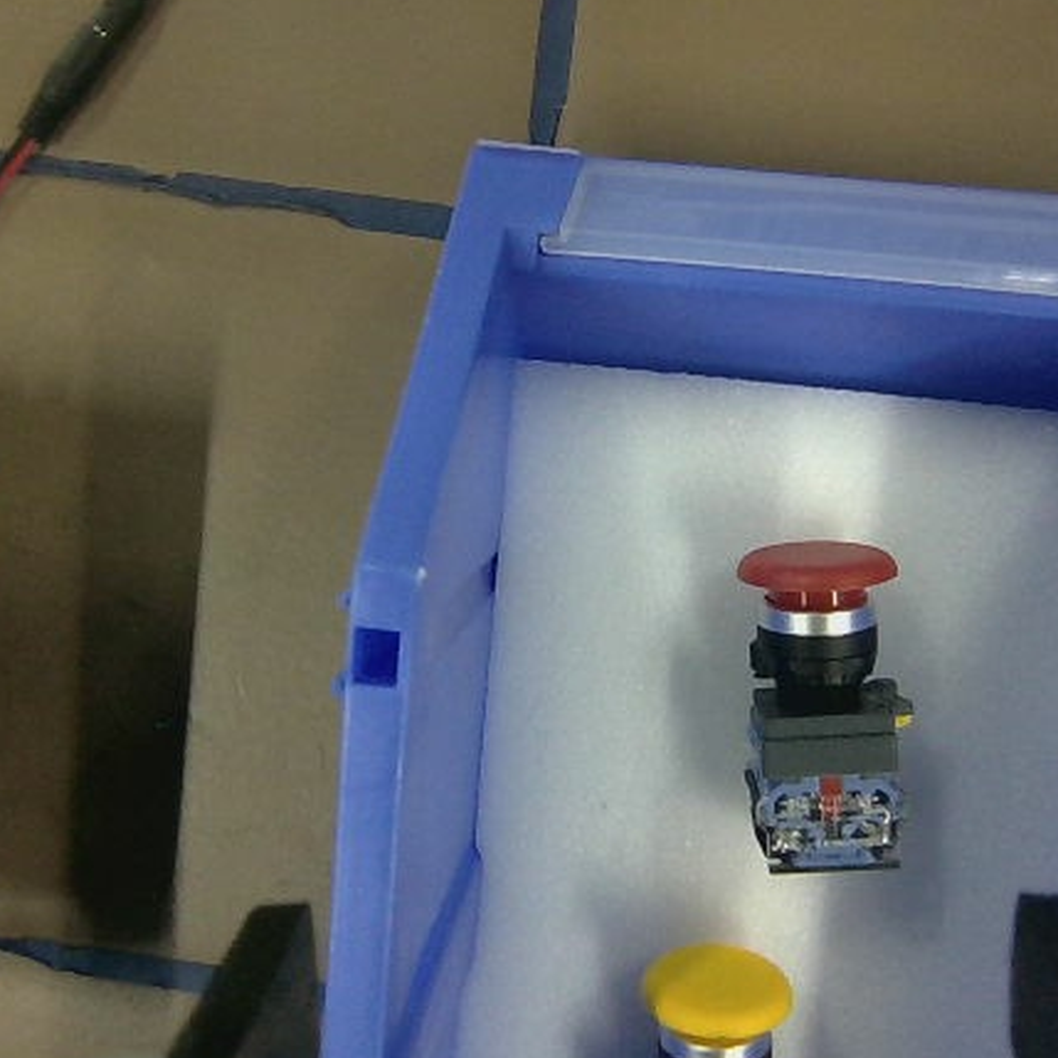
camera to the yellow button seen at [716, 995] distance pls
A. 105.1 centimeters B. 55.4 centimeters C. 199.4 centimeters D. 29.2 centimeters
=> D. 29.2 centimeters
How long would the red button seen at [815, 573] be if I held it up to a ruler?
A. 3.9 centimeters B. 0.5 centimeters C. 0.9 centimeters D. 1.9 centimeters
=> A. 3.9 centimeters
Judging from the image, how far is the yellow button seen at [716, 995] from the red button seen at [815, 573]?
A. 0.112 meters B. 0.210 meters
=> A. 0.112 meters
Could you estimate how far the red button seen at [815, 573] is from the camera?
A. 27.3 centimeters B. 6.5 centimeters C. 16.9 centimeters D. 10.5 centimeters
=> A. 27.3 centimeters
